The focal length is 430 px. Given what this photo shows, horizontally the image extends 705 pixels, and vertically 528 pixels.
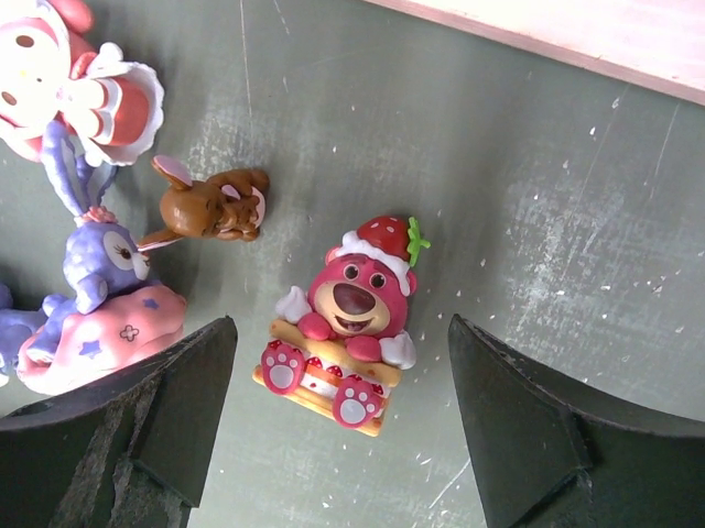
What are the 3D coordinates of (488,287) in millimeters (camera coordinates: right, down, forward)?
(53, 8, 168)

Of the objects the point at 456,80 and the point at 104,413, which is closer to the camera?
the point at 104,413

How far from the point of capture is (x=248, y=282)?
7.37 inches

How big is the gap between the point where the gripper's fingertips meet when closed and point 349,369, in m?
0.015

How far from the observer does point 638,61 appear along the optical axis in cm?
11.6

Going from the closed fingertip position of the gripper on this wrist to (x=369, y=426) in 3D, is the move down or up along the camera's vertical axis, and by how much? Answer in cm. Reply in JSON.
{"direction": "down", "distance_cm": 3.2}

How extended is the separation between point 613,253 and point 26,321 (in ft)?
0.808

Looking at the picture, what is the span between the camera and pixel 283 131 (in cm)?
16.8

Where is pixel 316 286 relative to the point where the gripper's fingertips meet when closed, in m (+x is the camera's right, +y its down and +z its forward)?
(-0.009, -0.014, 0.000)

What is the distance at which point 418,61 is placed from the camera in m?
0.152

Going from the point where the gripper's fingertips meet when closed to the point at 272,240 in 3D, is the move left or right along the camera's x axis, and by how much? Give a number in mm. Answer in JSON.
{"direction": "left", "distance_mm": 30}

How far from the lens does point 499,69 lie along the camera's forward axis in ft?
0.484

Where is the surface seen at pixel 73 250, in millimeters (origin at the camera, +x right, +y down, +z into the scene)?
(-100, -6, 154)

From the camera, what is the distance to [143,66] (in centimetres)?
15.4

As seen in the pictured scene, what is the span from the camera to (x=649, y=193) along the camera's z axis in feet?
0.487

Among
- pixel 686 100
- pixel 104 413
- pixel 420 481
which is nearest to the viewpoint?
pixel 104 413

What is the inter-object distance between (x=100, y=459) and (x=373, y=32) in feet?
0.491

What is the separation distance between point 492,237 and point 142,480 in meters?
0.134

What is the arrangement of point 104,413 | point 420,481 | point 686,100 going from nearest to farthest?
point 104,413 < point 686,100 < point 420,481

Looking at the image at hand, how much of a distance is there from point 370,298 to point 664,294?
0.356ft

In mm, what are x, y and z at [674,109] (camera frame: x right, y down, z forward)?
(106, -52, 141)

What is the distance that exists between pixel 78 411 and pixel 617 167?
168 mm

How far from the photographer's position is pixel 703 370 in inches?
6.30

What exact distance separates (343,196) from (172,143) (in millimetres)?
75

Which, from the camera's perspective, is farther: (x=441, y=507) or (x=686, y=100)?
(x=441, y=507)

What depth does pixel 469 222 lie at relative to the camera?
0.163m

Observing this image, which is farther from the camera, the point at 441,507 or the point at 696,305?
the point at 441,507
